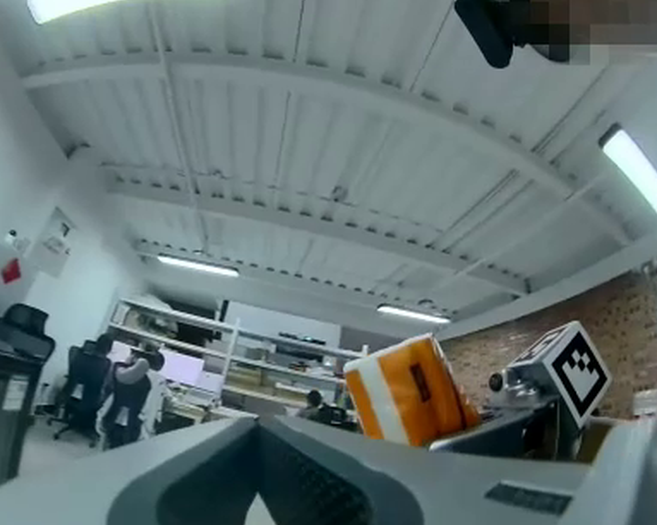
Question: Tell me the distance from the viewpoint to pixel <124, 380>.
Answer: 2783mm

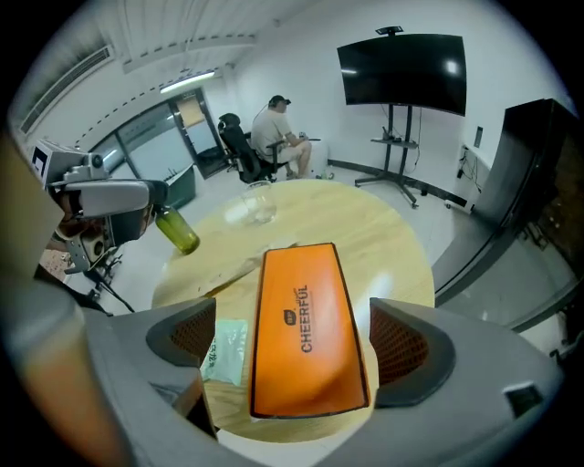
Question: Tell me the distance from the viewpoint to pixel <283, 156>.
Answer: 2460mm

